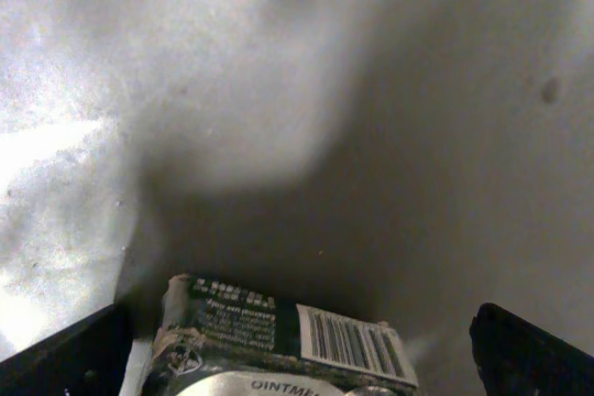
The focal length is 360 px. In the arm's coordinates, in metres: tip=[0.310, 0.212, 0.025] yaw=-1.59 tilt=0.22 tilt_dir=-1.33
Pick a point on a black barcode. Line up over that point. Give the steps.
Black barcode: at (353, 344)
Spot straight below the gripper: (292, 325)
Error right in the image ~ 0.013 m
Error up in the image ~ 0.000 m
Image right, in the arm's axes = (cos(yaw), sin(yaw)) = (cos(-1.59), sin(-1.59)) = (-0.019, -1.000)
Image up, in the arm's axes = (-sin(yaw), cos(yaw)) = (1.000, -0.019)
Move = error right * image right + error up * image up = 0.013 * (-0.019, -1.000) + 0.000 * (1.000, -0.019) = (0.000, -0.013) m
New position = tip + move = (0.310, 0.212) + (0.000, -0.013) = (0.310, 0.199) m
Length of the move = sqrt(0.000**2 + (-0.013)**2) = 0.013 m
Lined up before the move (within 0.02 m)? 0.013 < 0.02, so yes
